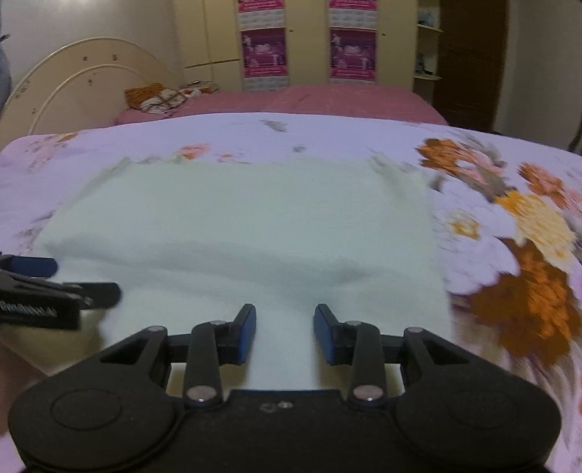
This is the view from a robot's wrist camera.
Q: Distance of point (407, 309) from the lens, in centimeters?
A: Estimated at 14.6 cm.
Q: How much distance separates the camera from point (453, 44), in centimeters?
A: Point (453, 44) sits about 210.0 cm away.
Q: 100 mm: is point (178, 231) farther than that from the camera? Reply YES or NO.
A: YES
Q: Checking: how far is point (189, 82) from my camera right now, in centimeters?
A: About 224.2 cm.
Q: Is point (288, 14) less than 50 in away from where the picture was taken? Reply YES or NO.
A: NO
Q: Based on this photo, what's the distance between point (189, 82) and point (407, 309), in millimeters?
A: That's roughly 2765 mm.
